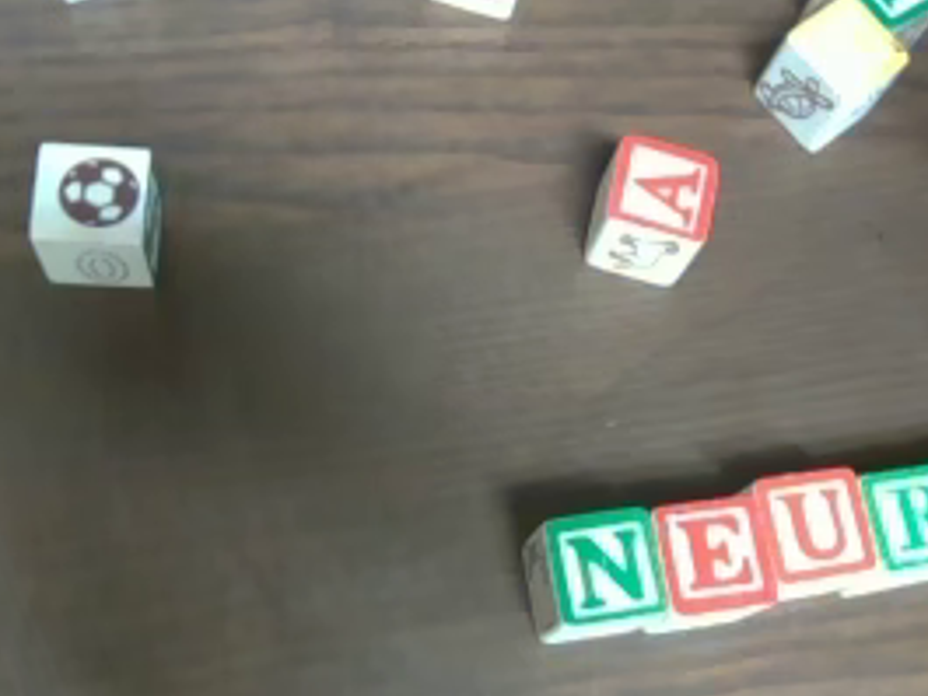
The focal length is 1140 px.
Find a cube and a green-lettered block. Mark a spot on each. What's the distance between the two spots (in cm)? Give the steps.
Cube: at (96, 201), depth: about 30.8 cm
Green-lettered block: at (593, 550), depth: about 29.7 cm
Offset in the image plane: about 16.3 cm
Depth offset = 30.8 - 29.7 = 1.1 cm
Straight-line distance = sqrt(offset in the image plane^2 + depth offset^2) = sqrt(16.3^2 + 1.1^2) = 16.3 cm
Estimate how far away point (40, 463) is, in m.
0.317
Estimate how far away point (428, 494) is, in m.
0.327
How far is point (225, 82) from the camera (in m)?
0.359
